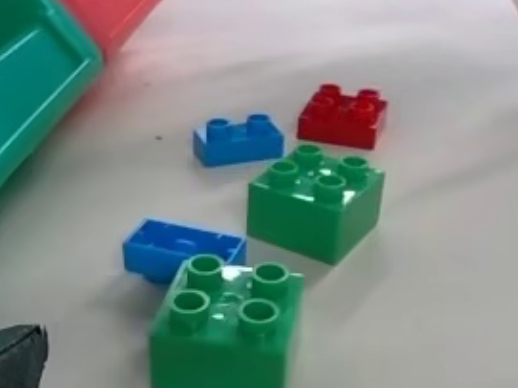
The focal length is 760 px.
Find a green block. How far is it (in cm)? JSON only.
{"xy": [222, 335], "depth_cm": 17.8}
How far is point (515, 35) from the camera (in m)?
0.435
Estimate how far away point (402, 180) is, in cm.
28.6
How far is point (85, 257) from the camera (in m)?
0.240
